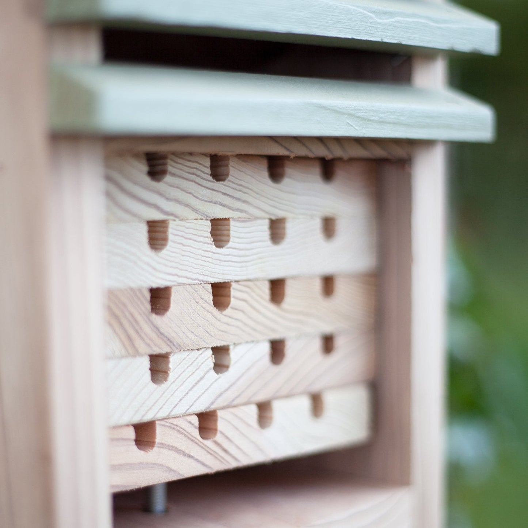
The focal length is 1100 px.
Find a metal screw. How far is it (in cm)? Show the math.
Pixel: (156, 499)
Edges: (155, 513), (158, 484)
Apparent size = sqrt((158 - 155)^2 + (513 - 484)^2) = 29 px
Physical size ≈ 1.1 cm
Distance = focal length * physical size / apparent size = 1100 * 1.1 / 29 = 41.7 cm
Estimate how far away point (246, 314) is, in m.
0.40
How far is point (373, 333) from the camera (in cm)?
45.0
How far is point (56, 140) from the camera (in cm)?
32.9
